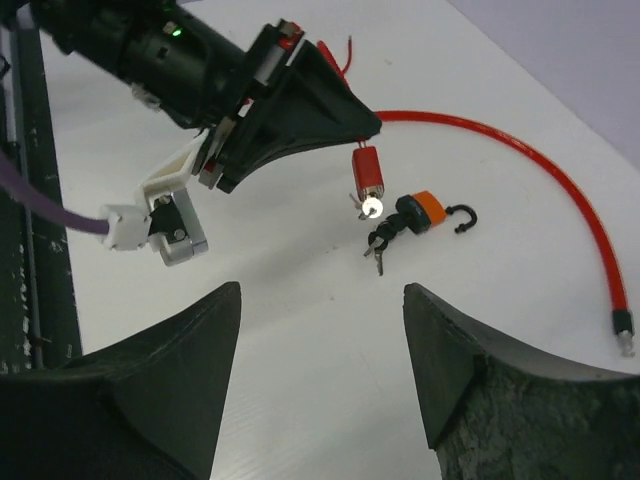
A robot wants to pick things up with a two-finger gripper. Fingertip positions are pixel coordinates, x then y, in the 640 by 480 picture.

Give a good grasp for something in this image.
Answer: [[384, 196], [438, 244]]

